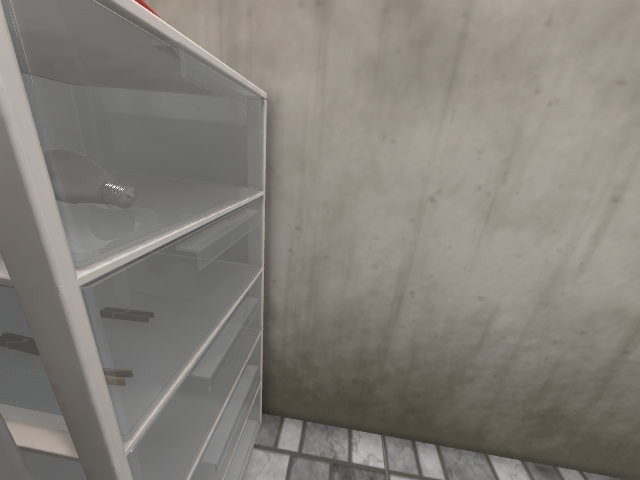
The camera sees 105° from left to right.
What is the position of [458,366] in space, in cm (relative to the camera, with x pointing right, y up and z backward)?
(35.6, -32.5, -63.6)

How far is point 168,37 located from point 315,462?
2.975 ft

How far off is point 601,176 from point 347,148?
1.550 feet

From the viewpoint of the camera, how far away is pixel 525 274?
536mm

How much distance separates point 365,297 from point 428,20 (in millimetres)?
543

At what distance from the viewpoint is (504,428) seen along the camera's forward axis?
0.687 meters

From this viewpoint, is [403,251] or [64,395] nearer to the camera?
[64,395]

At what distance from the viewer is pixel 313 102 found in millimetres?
472

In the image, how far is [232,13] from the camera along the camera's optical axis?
439 mm

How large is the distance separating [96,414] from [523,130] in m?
0.683

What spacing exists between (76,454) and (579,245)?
0.811 m

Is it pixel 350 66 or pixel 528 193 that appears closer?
pixel 350 66

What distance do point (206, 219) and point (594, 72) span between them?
654 mm

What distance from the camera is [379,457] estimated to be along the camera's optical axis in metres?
0.695

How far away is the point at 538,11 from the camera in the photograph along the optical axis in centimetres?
39.3

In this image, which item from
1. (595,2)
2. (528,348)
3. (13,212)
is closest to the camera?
(13,212)

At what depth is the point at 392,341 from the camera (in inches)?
24.92

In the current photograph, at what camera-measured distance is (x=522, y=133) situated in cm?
45.0

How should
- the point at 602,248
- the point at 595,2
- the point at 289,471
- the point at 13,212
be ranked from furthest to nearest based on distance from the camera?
the point at 289,471 > the point at 602,248 > the point at 595,2 > the point at 13,212

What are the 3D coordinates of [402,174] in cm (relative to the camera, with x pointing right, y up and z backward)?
(16.5, 13.1, -49.7)

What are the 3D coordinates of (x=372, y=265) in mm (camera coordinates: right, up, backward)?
(121, -59, -570)

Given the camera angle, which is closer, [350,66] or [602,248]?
[350,66]

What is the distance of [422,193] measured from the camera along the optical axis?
50.5 cm
